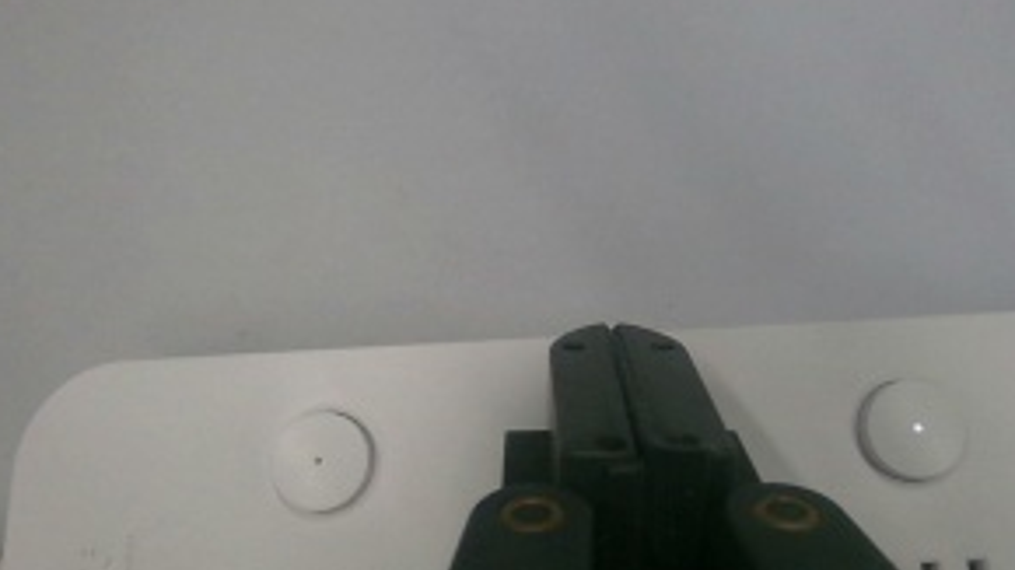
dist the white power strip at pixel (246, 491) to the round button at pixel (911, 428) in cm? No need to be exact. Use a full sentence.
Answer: The Euclidean distance from the white power strip at pixel (246, 491) to the round button at pixel (911, 428) measures 10 cm.
